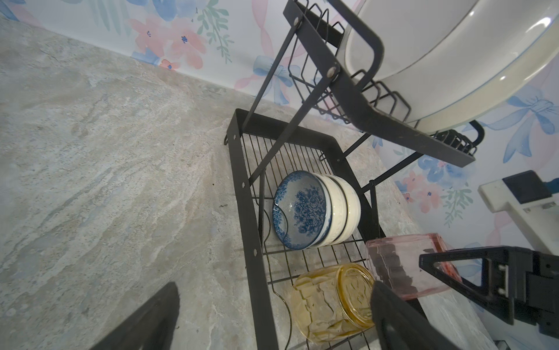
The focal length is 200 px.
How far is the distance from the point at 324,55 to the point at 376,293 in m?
0.180

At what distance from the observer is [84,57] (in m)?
0.348

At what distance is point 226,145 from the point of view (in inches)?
15.83

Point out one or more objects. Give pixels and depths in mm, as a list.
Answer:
- blue-and-white bowl (299,208): 357 mm

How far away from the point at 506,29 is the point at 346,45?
0.150 meters

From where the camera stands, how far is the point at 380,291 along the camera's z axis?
0.282ft

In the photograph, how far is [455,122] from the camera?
17.3 centimetres

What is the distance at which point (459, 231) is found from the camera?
0.604 metres

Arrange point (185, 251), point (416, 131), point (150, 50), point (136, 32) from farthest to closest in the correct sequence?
point (150, 50) → point (136, 32) → point (185, 251) → point (416, 131)

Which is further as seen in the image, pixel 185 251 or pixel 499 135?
pixel 499 135

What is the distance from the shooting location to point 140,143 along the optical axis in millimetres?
313

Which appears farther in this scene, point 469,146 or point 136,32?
point 136,32

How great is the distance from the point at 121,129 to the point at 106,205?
12.8cm

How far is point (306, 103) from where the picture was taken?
0.191 m

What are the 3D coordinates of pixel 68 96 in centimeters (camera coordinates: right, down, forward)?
(-31.4, -11.9, 29.7)

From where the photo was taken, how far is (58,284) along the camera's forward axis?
0.632 ft

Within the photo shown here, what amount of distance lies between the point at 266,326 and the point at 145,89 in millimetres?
426

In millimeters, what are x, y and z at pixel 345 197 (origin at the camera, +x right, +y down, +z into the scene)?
(109, 25, 303)
